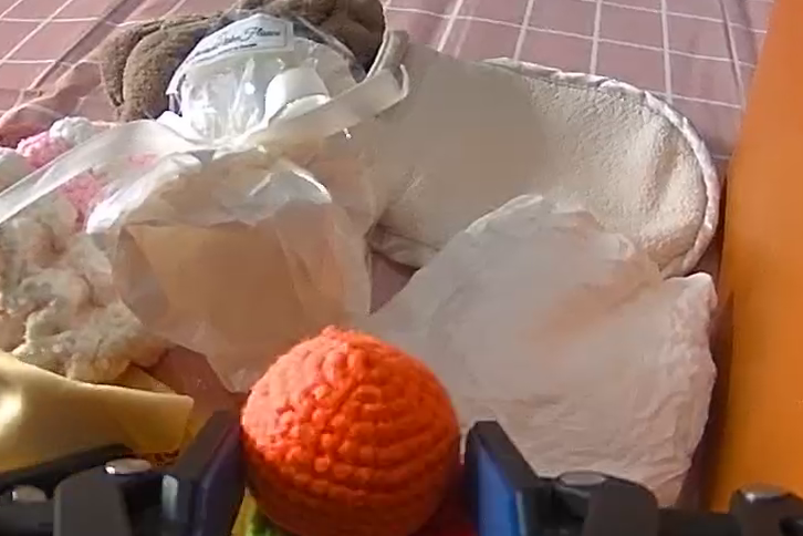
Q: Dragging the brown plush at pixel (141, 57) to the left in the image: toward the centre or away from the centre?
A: Away from the centre.
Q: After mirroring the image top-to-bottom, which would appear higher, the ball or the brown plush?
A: The ball.
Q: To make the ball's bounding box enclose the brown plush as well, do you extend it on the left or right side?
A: Left.
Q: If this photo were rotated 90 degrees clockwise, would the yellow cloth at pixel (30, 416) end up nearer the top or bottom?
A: Top.
